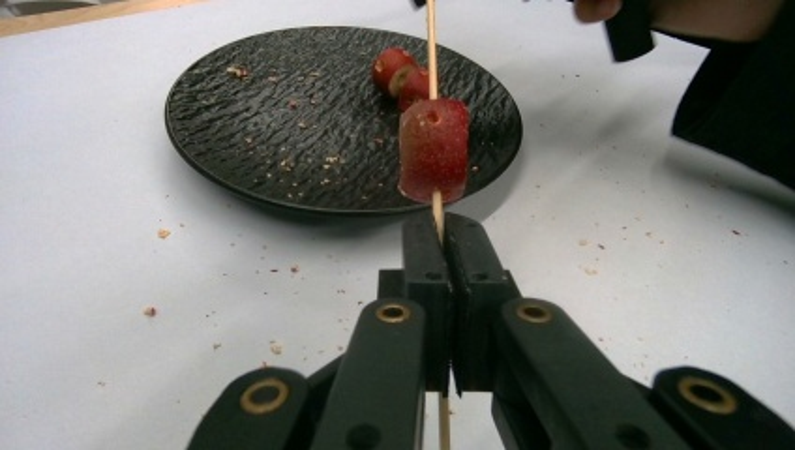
open gripper how much for the red fruit chunk at (x=434, y=122)?
Answer:
0.016 meters
What's the range from the camera to the red fruit chunk at (x=434, y=122)?
Answer:
0.097 meters
